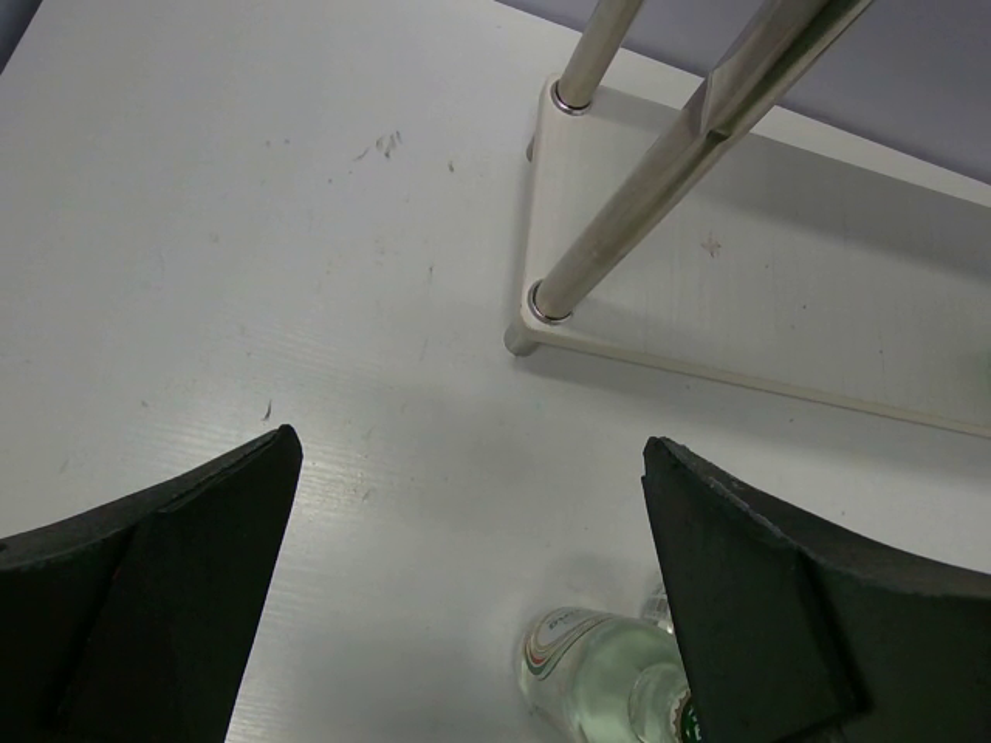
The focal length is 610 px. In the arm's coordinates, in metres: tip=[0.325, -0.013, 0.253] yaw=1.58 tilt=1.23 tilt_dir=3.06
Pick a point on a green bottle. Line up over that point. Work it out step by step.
Green bottle: at (604, 674)
Where the gripper would land: (379, 530)
Gap right in the picture ≈ 0.092 m
Gap up in the picture ≈ -0.068 m
Picture right, in the arm's axes = (cos(yaw), sin(yaw)) = (cos(1.58), sin(1.58)) = (-0.009, 1.000)
Picture up, in the arm's axes = (-sin(yaw), cos(yaw)) = (-1.000, -0.009)
Move = gap right × picture right + gap up × picture up = 0.092 × (-0.009, 1.000) + (-0.068) × (-1.000, -0.009) = (0.067, 0.093) m
Target = tip + move = (0.325, -0.013) + (0.067, 0.093) = (0.392, 0.080) m
Distance to move = √(0.067² + 0.093²) = 0.115 m
Lined up before moving (within 0.02 m)? 0.115 ≥ 0.02, so no
